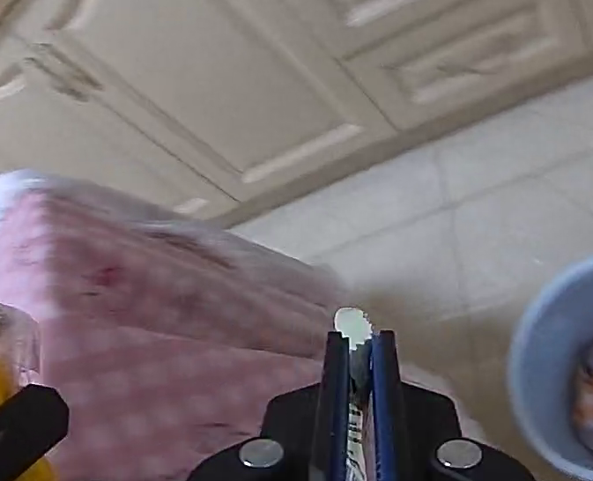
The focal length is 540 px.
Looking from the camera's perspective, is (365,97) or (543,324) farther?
(365,97)

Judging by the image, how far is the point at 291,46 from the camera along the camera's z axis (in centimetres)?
85.6

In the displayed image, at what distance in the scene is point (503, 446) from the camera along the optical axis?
747mm

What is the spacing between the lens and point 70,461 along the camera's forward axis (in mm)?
223

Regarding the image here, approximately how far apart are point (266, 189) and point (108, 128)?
0.372 m

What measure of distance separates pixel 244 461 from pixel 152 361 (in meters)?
0.222

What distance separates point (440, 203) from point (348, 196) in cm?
22.3

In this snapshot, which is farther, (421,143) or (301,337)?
(421,143)

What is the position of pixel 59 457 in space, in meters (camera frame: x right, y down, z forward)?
(-0.111, 0.100, 0.220)

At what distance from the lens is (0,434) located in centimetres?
12.5

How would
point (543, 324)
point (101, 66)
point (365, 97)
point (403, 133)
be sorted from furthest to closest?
point (403, 133) → point (365, 97) → point (101, 66) → point (543, 324)

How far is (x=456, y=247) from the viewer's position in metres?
0.946

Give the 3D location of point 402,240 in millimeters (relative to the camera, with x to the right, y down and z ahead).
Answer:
(201, -1, 1027)

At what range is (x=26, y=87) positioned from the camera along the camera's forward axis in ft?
3.004

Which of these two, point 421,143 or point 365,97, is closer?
point 365,97

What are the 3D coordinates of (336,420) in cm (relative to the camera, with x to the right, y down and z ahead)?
(0.7, 3.3, 9.6)

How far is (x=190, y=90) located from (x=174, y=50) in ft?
0.316

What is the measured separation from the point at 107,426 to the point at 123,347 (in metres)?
0.048

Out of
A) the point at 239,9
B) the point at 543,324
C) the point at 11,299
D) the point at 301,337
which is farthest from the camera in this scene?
the point at 239,9

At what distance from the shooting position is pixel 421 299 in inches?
37.39

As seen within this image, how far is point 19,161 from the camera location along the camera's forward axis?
1.098 m

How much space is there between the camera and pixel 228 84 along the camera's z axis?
0.931 m

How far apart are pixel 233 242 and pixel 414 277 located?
57.7cm
